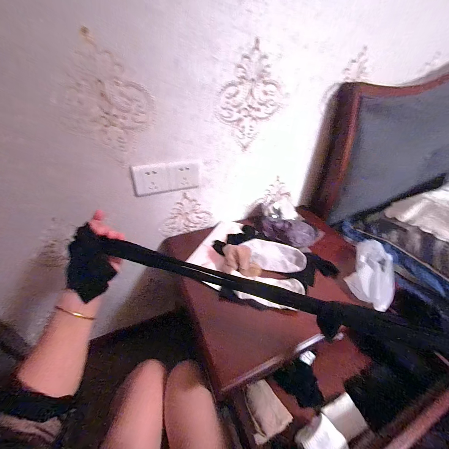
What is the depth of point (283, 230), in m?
0.658
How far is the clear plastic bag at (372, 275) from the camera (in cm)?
60.4
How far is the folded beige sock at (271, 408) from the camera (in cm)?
47.8
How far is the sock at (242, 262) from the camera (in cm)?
59.7
